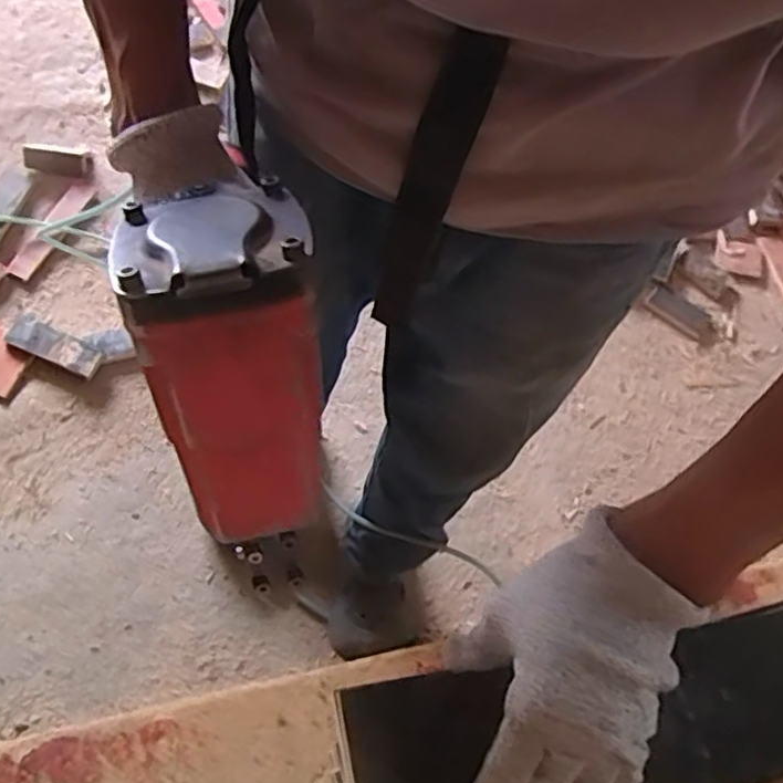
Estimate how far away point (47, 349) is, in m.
1.36
